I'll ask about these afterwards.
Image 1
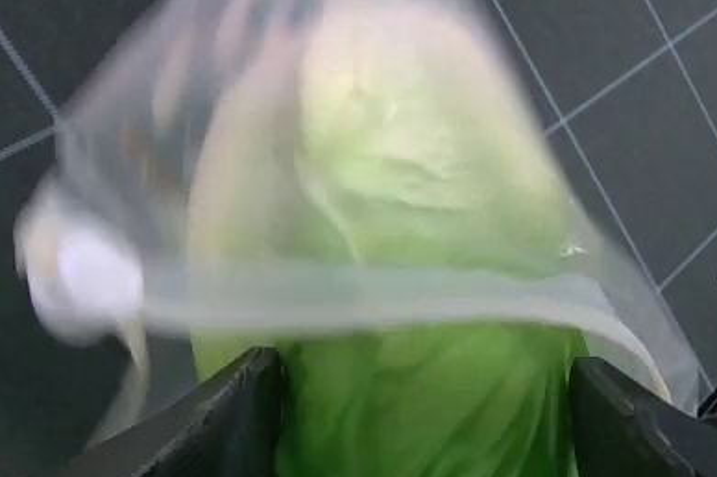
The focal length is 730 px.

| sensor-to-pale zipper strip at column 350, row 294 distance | 13.7 cm |
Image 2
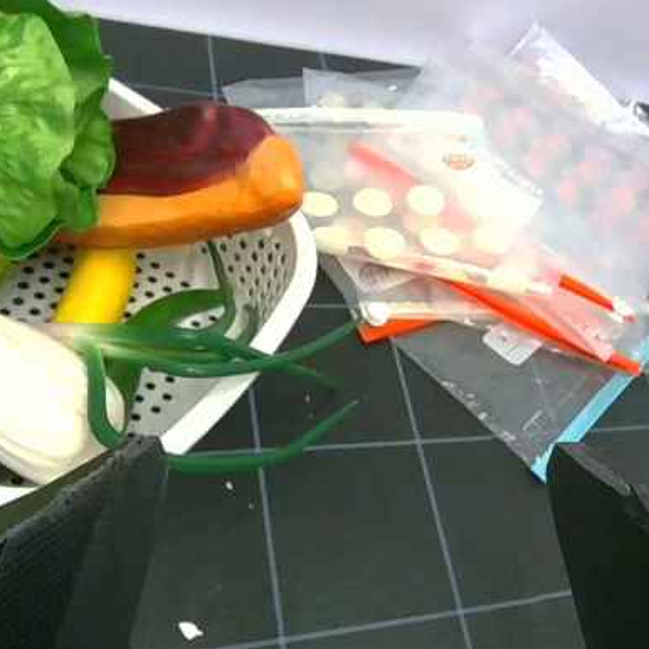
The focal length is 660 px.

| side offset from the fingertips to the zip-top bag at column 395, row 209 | 2.4 cm to the right |
